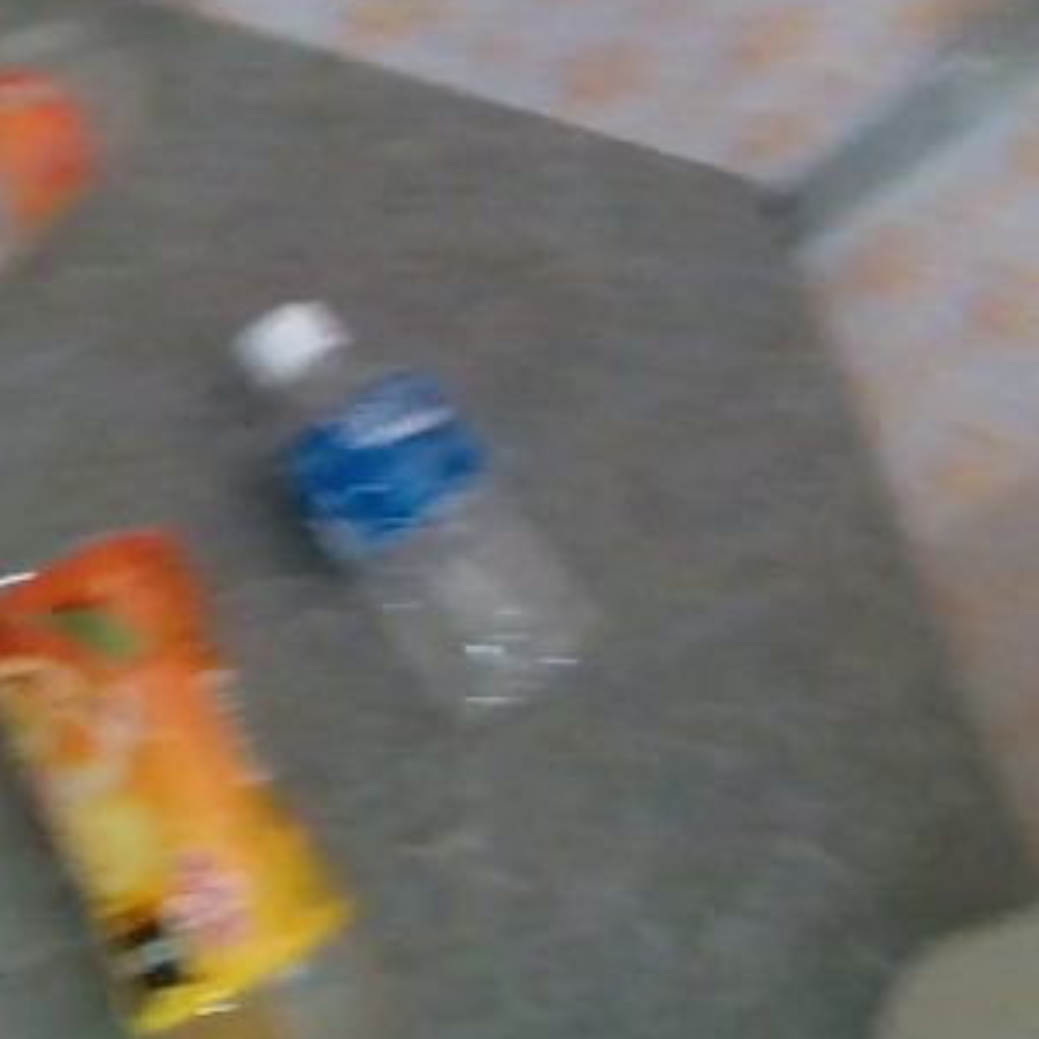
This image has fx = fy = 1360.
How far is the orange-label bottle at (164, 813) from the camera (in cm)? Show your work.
Real size ≈ 12.2 cm
Edges: (50, 566), (246, 989)
Size in pixels = √((246 − 50)² + (989 − 566)²) = 466 px
Depth = focal length × real size / size in pixels = 1360 × 12.2 / 466 = 35.6 cm
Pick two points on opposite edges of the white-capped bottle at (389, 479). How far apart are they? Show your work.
Real size ≈ 17.8 cm
Edges: (274, 312), (535, 690)
Size in pixels = √((535 − 274)² + (690 − 312)²) = 459 px
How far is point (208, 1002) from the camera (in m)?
0.341
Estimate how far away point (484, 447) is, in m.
0.584
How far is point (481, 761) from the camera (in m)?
0.499
